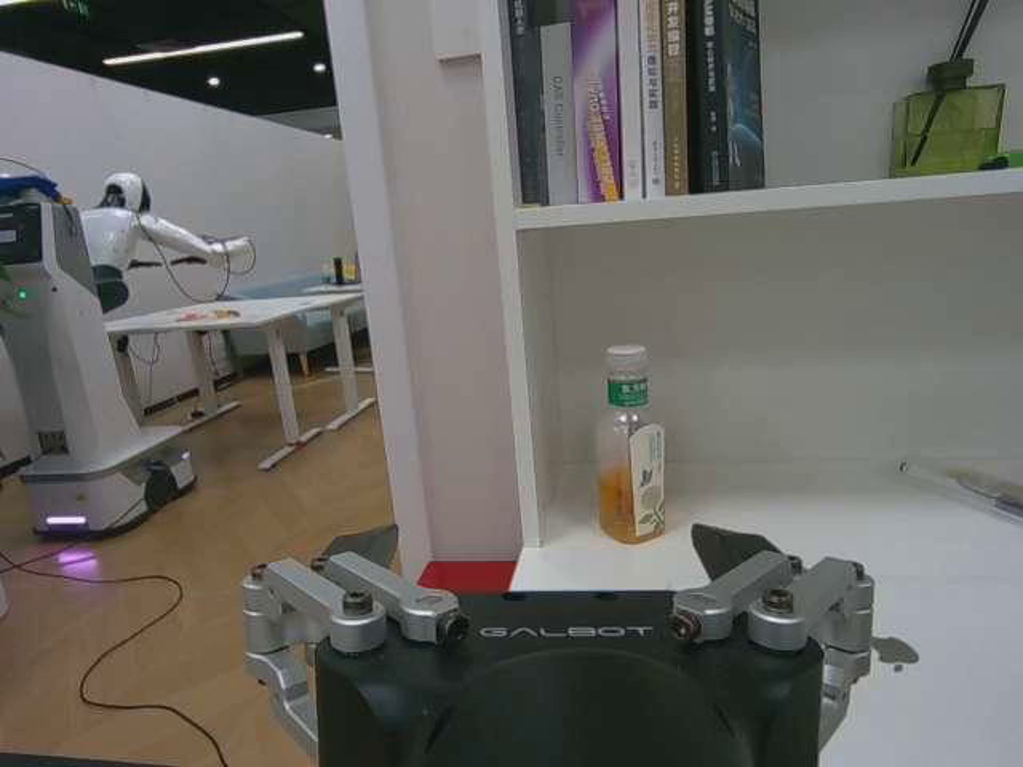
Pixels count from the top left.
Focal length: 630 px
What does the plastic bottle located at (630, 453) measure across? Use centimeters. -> Somewhere near 6 centimeters.
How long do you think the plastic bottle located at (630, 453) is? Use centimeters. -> It's about 20 centimeters long.
